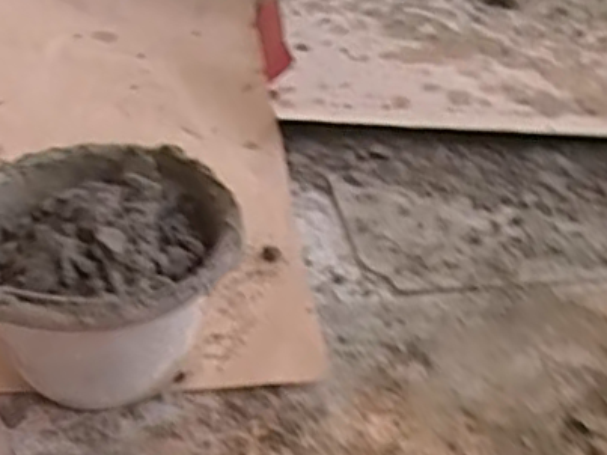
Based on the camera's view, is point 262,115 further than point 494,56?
No

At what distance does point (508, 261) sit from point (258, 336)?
0.312 meters

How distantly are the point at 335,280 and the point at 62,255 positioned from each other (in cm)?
34.6

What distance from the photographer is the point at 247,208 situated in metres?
1.026

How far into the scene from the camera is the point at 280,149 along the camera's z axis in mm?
1123

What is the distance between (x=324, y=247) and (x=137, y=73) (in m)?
0.450

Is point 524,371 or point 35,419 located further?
point 524,371

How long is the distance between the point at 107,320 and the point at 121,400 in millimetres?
136

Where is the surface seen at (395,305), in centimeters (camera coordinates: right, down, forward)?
(9.7, 8.2, 92.5)

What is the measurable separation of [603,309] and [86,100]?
0.703 m

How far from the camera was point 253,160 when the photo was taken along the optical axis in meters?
1.106

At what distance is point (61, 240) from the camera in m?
0.700

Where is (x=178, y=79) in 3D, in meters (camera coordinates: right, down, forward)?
(-0.182, -0.215, 1.252)

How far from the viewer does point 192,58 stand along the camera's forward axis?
1284 millimetres

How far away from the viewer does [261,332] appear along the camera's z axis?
2.854 ft

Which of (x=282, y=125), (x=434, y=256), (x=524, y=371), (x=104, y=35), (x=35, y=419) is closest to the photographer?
(x=35, y=419)

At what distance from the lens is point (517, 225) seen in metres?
1.044

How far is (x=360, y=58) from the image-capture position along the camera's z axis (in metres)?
1.333

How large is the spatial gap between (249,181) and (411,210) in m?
0.201

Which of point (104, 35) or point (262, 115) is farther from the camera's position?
point (104, 35)

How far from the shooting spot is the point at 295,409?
0.793m

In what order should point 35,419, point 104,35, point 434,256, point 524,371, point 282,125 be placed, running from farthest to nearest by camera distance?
point 104,35 > point 282,125 > point 434,256 > point 524,371 > point 35,419

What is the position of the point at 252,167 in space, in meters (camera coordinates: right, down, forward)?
(-0.065, -0.075, 1.093)
